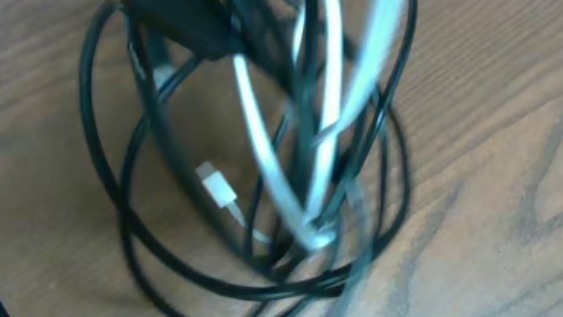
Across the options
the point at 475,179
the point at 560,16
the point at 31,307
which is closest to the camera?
the point at 31,307

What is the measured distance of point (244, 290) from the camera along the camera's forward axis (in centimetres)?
27.2

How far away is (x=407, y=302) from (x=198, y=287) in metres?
0.117

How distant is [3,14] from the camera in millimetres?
315

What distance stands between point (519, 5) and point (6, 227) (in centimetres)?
34.3

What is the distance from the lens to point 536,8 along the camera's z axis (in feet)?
1.058

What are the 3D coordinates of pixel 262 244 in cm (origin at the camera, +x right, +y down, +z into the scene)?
(-1.0, 4.9, 27.9)

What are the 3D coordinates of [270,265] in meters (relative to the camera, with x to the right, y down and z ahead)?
(-0.006, 0.060, 0.275)

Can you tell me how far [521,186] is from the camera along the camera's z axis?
0.290 metres

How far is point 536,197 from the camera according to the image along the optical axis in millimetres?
288

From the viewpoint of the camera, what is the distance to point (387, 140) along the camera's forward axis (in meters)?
0.296

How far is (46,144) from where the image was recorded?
293 millimetres

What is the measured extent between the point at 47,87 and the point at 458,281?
0.266 m

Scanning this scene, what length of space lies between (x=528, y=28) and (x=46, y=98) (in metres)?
0.305

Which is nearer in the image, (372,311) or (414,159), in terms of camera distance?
(372,311)

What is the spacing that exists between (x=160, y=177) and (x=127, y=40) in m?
0.088

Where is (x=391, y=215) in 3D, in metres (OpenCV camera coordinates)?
(0.064, 0.033, 0.284)

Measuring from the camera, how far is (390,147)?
295 millimetres

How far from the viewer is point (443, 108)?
30.2 centimetres

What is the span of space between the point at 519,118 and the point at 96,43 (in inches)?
10.41

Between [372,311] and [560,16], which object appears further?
[560,16]

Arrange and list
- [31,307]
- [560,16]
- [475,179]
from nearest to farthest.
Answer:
[31,307], [475,179], [560,16]

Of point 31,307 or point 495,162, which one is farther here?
point 495,162
